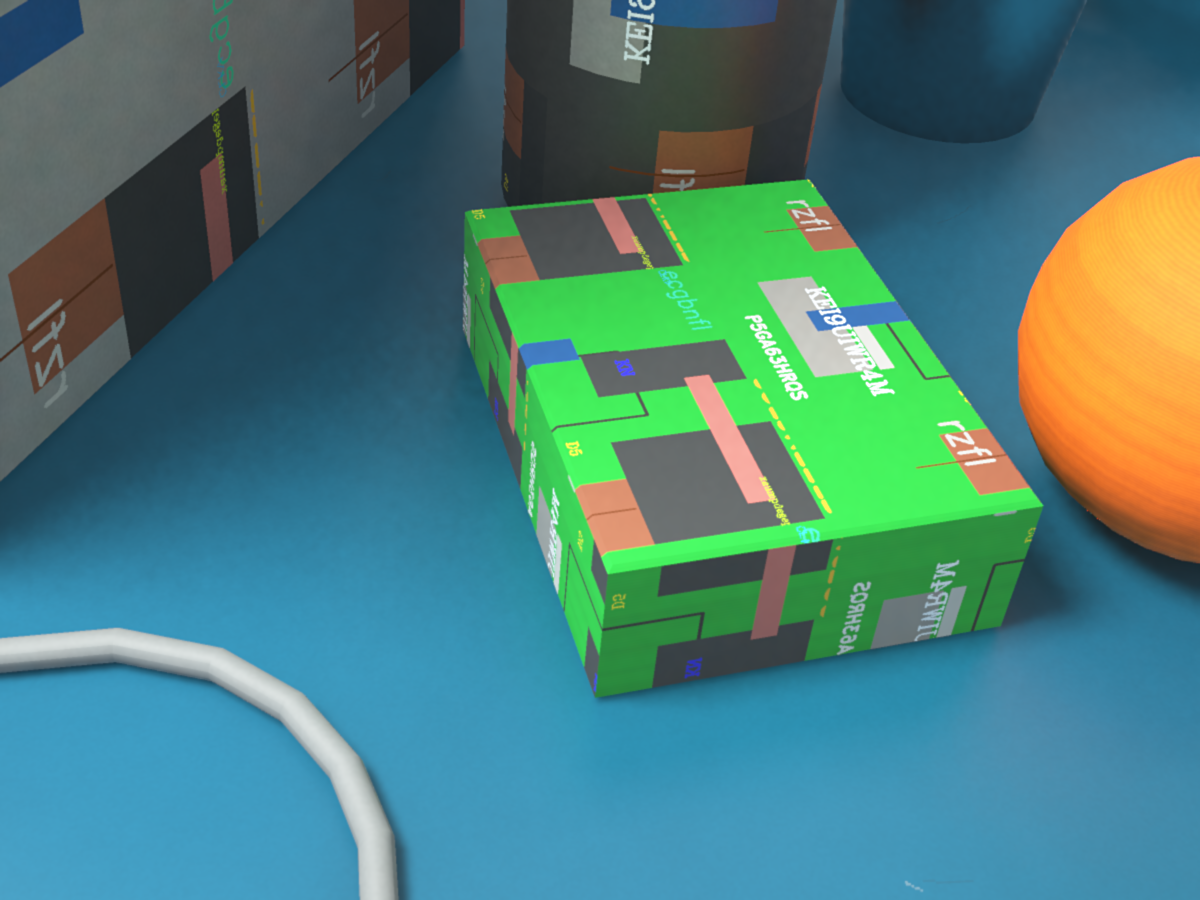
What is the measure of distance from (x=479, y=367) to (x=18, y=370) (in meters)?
0.078

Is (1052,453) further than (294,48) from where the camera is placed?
No

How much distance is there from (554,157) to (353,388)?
0.059 meters

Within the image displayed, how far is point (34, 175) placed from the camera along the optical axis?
9.16 inches

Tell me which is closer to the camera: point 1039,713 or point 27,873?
point 27,873

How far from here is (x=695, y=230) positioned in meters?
0.269

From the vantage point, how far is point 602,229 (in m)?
0.267

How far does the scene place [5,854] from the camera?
7.74 inches

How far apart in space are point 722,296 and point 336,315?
7.8 cm

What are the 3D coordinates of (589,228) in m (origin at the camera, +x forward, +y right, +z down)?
(0.267, -0.002, -0.039)

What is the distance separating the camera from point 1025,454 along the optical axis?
272 millimetres

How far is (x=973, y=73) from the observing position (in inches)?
13.44

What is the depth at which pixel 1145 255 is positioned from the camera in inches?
8.83

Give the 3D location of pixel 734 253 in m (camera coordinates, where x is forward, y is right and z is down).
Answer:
(0.265, 0.023, -0.034)

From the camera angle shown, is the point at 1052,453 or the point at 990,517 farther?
the point at 1052,453

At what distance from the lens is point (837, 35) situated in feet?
1.294

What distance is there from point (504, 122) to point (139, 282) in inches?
3.15

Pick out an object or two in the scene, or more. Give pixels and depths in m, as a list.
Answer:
- box (733, 435): 0.228 m
